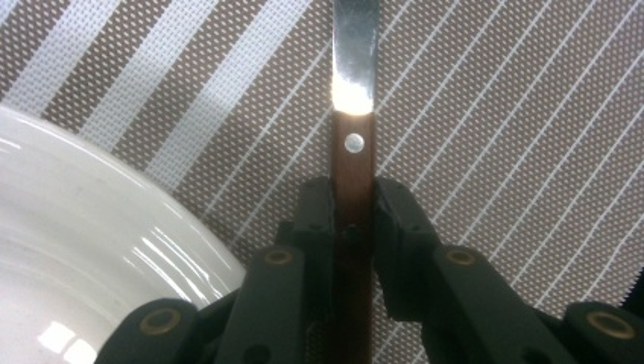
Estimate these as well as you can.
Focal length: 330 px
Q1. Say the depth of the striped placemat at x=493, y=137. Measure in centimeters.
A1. 12.1 cm

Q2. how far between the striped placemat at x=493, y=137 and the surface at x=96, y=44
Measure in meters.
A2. 0.139 m

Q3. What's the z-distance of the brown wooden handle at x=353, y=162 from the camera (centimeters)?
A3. 9.1 cm

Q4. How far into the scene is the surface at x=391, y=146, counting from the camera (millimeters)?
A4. 117 mm

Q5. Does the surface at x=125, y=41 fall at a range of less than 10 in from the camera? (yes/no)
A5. yes

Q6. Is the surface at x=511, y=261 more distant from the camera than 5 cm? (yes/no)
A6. yes

